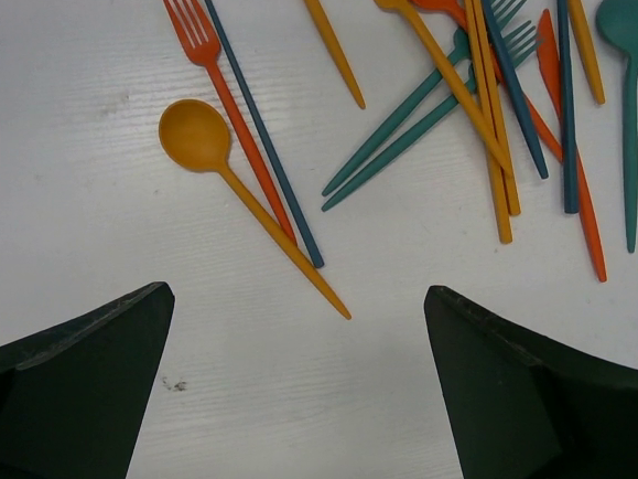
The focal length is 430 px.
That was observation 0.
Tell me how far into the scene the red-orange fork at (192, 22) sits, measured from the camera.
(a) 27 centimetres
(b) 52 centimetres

(a) 27 centimetres

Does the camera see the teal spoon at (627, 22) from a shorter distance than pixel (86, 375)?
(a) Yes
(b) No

(b) No

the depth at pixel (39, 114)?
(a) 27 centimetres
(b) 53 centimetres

(a) 27 centimetres

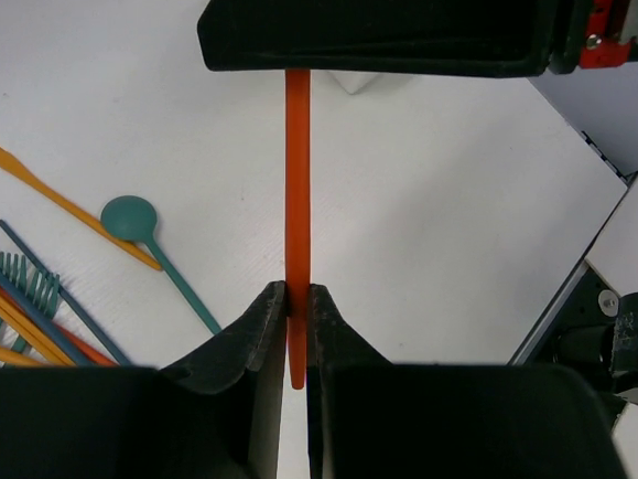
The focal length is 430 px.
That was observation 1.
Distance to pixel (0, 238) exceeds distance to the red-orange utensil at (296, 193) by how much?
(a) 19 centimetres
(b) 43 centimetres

(a) 19 centimetres

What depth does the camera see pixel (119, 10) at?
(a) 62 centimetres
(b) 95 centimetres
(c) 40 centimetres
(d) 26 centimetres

(c) 40 centimetres

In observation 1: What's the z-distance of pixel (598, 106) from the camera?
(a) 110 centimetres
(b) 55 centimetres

(b) 55 centimetres

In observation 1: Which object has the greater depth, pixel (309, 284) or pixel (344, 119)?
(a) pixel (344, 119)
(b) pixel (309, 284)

(a) pixel (344, 119)

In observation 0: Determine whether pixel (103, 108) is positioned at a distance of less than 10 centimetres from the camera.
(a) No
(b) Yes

(a) No

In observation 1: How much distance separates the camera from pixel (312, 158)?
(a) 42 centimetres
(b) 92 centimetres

(a) 42 centimetres

